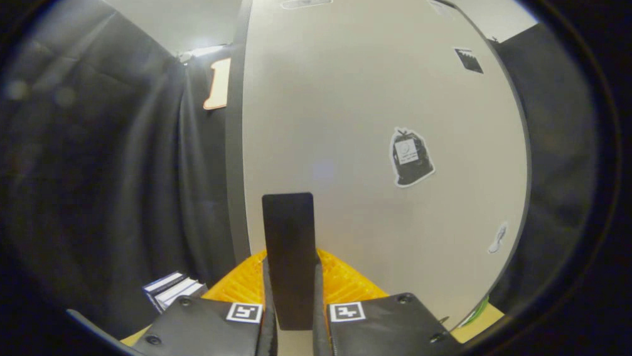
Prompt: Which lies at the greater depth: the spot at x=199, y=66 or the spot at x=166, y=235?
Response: the spot at x=199, y=66

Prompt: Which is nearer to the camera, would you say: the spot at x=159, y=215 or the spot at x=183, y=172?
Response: the spot at x=159, y=215

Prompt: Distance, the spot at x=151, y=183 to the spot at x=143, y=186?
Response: 3.3 centimetres

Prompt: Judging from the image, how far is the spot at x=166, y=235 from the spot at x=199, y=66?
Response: 77.9 centimetres

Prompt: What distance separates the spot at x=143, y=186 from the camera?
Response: 48.8 centimetres

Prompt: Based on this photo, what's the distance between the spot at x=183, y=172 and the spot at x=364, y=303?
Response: 71.9 centimetres

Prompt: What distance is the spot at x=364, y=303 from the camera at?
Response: 7.2 centimetres

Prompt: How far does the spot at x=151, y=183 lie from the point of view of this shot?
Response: 51.5 centimetres

